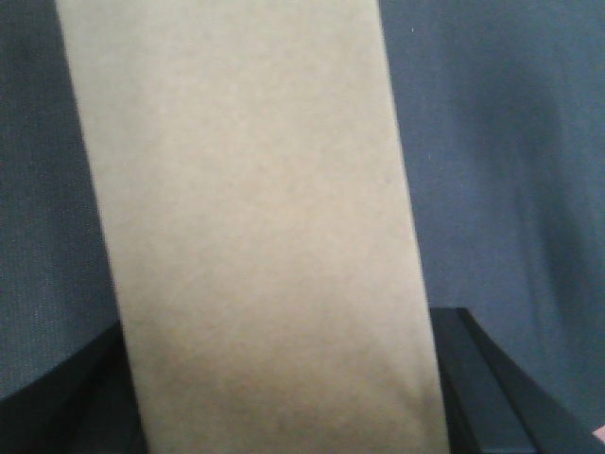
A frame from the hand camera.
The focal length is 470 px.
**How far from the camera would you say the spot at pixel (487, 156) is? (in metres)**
0.429 m.

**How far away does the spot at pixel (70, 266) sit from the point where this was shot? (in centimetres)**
Around 26.7 cm.

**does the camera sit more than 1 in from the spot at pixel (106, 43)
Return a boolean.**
true

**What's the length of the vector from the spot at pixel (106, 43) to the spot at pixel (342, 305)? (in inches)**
Approximately 2.3 in.

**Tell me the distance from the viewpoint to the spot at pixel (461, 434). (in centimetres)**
It's 6.8 cm away.

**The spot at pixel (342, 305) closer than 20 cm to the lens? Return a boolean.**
true

